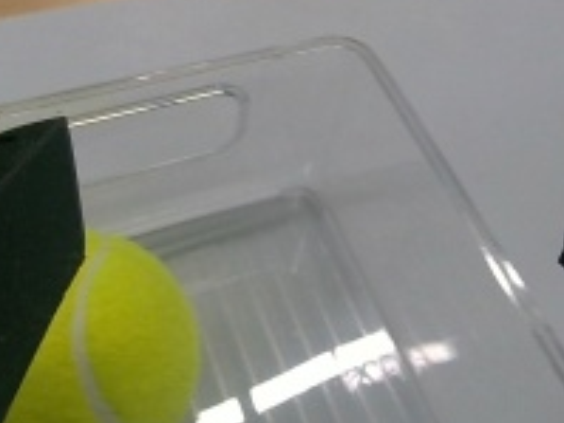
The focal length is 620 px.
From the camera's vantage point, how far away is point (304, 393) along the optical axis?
0.644 feet

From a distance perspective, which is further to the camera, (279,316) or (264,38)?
(264,38)

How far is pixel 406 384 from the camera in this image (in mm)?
202

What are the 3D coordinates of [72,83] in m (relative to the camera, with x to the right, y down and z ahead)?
(-0.089, -0.054, 0.260)

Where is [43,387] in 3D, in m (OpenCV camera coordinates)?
(-0.051, 0.038, 0.132)

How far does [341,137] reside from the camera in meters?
0.250

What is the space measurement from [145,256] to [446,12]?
8.83 inches

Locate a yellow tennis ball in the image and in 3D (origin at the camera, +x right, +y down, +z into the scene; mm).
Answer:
(114, 364), at (-37, 34, 136)

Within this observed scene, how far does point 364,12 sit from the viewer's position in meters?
0.302

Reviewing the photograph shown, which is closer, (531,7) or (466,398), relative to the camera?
(466,398)

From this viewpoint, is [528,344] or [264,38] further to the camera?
[264,38]

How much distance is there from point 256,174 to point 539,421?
132mm

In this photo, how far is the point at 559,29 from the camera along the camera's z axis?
0.312 meters

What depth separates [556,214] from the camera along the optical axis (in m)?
0.248

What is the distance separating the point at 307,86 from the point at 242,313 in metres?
0.086

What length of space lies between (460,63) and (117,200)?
0.171 meters

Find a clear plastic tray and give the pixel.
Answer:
(423, 151)

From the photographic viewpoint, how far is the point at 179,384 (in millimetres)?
149

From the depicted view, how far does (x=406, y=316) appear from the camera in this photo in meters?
0.215
